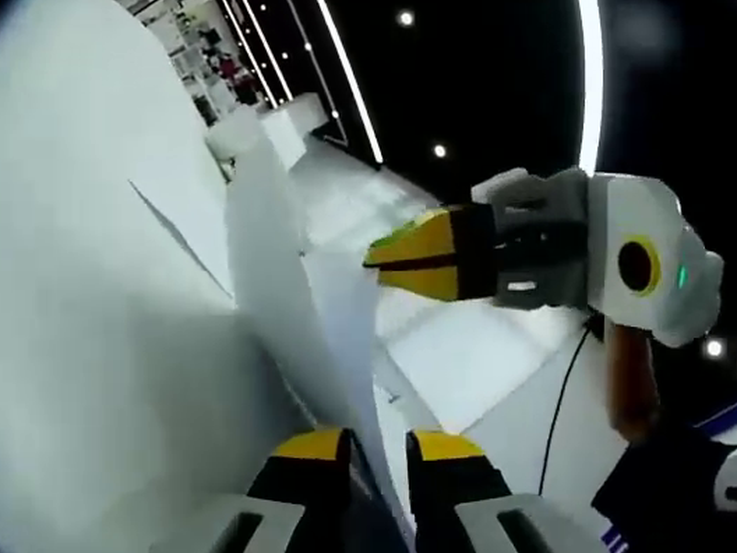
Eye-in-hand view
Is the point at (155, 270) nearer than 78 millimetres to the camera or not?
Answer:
no
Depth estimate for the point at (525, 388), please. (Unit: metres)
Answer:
2.161
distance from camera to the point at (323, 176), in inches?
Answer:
198.8
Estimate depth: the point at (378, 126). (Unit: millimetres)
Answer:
4336
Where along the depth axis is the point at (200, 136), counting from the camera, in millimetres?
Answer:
553
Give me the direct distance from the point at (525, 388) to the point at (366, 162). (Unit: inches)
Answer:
174.1
